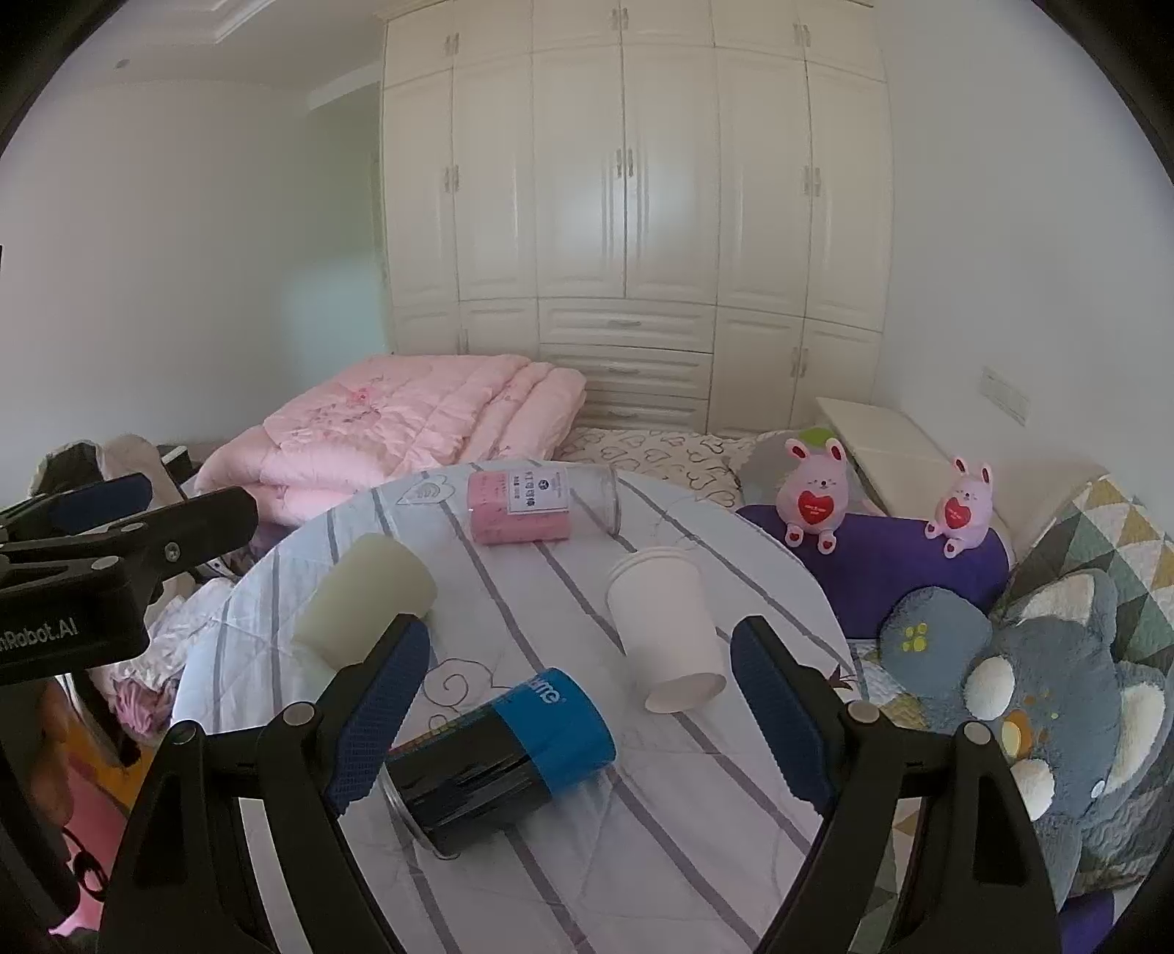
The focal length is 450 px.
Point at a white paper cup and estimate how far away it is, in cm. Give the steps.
Location: (667, 629)
Opposite edges: (622, 645), (710, 614)
Size in the image = √((710 - 622)² + (645 - 614)²) = 93 px
Actual size ≈ 5.7 cm
Distance from the camera = focal length · actual size / size in the image = 450 · 5.7 / 93 = 27.6 cm
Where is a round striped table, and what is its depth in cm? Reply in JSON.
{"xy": [660, 808], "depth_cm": 20.3}
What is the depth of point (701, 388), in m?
1.91
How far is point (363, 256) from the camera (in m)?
2.90
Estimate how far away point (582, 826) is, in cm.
19.6
